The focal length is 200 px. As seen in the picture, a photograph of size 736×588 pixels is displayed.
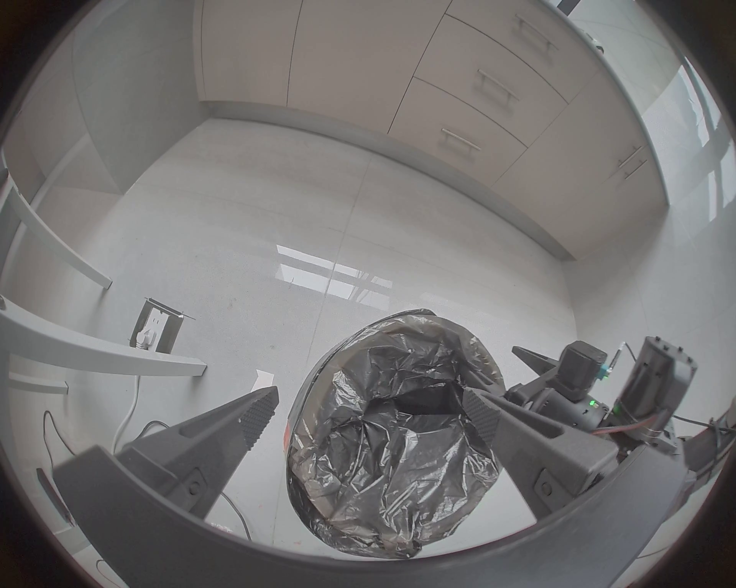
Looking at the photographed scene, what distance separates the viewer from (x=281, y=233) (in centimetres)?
45.2

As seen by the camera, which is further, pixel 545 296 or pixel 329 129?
pixel 545 296

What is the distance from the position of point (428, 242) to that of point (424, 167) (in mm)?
376

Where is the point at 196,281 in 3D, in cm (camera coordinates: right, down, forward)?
(-37.4, -2.6, 35.0)

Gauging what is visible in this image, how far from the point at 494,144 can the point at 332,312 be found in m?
0.752

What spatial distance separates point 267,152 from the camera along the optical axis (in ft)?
1.777

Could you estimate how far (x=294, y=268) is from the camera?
43.1cm

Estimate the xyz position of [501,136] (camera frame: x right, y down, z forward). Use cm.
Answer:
(44.6, -52.1, 46.7)

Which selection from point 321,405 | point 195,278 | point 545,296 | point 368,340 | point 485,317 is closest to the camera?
point 321,405

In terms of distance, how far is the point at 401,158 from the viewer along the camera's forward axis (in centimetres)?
69.3

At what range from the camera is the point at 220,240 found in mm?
398

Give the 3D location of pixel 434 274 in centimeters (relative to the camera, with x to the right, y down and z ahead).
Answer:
(19.0, -5.5, 54.6)

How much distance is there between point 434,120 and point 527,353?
0.698 m

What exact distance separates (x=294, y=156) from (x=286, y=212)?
0.268 meters

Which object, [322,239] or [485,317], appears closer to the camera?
[322,239]

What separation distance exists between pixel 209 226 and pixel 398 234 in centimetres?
50.8

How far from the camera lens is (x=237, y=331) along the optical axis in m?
0.348

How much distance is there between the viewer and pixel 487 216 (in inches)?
30.52

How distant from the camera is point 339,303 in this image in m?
0.434

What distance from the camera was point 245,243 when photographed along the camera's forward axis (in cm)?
41.6

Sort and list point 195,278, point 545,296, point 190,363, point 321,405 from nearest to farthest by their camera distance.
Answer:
point 321,405 → point 190,363 → point 195,278 → point 545,296

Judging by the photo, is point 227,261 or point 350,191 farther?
point 350,191

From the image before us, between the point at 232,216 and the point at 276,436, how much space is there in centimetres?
51.4
